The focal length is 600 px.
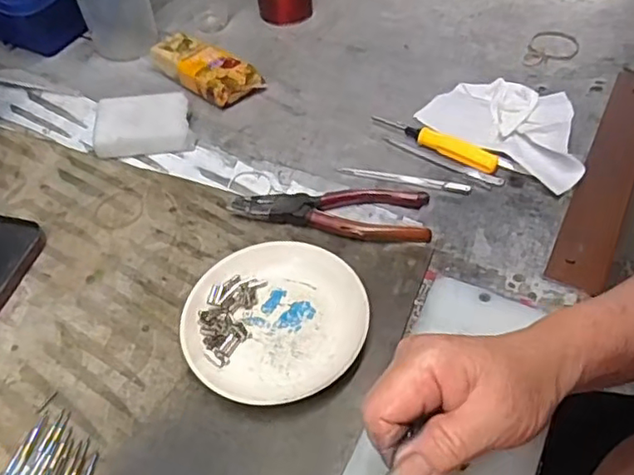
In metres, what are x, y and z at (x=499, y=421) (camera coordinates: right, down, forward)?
(0.077, 0.077, 0.253)

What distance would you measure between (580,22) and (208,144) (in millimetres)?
386

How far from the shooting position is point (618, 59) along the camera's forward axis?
555mm

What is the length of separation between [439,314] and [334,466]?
0.391ft

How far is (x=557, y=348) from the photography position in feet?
0.934

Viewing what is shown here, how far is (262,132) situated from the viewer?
1.762ft

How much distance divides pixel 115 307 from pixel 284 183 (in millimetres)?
162

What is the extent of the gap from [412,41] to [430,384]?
1.423ft

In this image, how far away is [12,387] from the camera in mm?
386

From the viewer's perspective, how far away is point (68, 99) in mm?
574

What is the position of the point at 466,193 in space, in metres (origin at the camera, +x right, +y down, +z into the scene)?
(0.117, -0.034, 0.469)

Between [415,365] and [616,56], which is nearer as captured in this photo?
[415,365]

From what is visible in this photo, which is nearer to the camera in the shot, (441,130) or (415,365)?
(415,365)

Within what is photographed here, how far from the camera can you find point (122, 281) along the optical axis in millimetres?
438

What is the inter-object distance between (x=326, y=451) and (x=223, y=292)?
12.8cm

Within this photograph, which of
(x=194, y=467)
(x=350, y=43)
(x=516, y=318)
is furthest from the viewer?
(x=350, y=43)

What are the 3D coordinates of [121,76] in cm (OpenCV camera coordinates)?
(-19.4, -16.0, 60.0)

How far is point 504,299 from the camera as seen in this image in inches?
15.70

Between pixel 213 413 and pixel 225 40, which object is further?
pixel 225 40

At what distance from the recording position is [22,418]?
0.372m

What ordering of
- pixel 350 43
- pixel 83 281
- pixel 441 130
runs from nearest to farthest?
1. pixel 83 281
2. pixel 441 130
3. pixel 350 43

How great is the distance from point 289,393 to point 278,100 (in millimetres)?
301

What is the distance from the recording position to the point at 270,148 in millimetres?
522
